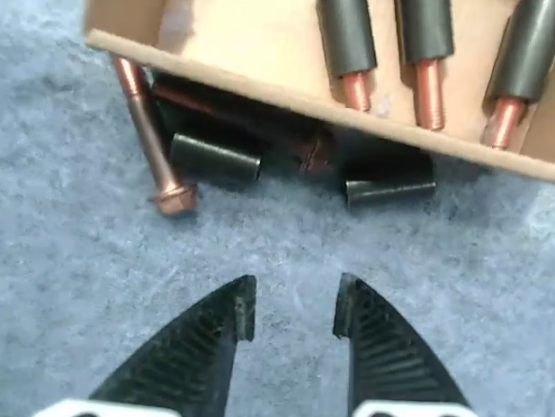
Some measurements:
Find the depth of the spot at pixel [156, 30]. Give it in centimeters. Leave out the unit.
15.5

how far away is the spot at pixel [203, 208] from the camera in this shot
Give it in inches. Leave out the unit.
6.9

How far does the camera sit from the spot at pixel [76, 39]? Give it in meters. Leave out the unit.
0.163

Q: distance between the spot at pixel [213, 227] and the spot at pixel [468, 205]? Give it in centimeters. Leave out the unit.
10.8

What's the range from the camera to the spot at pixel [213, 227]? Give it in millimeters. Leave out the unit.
176

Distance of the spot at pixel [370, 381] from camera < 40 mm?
Nope

